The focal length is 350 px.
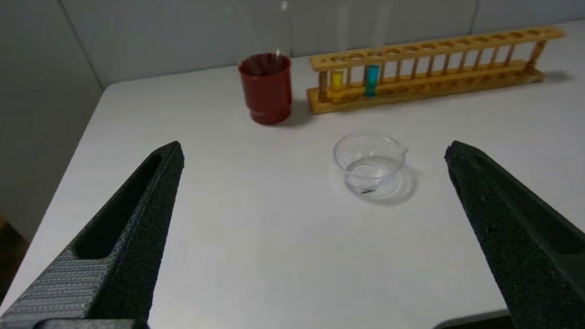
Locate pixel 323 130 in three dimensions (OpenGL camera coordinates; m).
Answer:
(0.048, 0.052, -0.537)

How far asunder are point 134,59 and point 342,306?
627 millimetres

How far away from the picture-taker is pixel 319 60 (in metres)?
0.525

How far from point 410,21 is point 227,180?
519 millimetres

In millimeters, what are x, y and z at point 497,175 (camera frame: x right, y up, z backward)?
(60, -3, -101)

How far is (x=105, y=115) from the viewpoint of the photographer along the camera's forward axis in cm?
61.5

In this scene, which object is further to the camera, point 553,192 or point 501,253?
point 553,192

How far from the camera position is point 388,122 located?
0.538 metres

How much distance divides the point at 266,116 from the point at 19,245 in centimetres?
149.3

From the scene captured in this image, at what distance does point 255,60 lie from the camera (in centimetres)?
54.8

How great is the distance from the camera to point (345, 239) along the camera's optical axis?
0.395 metres

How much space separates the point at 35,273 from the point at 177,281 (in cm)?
17.1

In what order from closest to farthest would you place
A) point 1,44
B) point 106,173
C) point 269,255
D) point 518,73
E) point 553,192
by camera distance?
point 269,255 < point 553,192 < point 106,173 < point 518,73 < point 1,44

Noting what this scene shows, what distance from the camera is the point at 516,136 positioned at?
1.623ft

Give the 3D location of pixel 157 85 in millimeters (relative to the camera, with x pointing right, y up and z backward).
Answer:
(-266, 156, -678)

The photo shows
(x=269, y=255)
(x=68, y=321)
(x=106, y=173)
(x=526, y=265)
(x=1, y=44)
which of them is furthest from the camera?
(x=1, y=44)

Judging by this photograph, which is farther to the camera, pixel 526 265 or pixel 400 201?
pixel 400 201

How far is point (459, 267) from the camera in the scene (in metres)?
0.359

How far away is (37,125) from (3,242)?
3.426 feet

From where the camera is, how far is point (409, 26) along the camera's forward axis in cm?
72.2

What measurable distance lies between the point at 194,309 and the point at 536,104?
22.63 inches

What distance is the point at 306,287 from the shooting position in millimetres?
356

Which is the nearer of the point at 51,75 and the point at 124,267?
the point at 124,267
